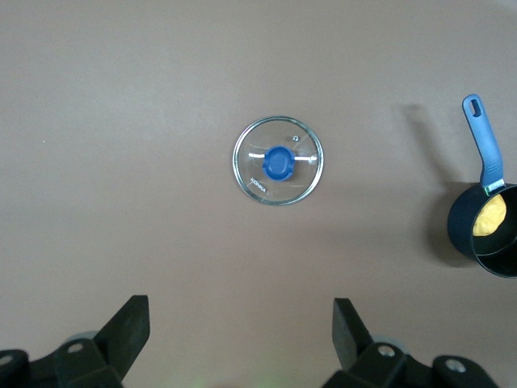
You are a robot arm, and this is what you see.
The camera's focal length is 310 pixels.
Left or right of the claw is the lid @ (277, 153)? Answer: Right.
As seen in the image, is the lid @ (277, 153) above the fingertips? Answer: Yes.
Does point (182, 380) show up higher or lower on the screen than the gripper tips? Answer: Lower.
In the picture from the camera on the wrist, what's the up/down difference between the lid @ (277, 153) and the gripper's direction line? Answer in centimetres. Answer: 10.6 centimetres up.
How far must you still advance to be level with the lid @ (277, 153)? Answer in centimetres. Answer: About 39.7 centimetres.
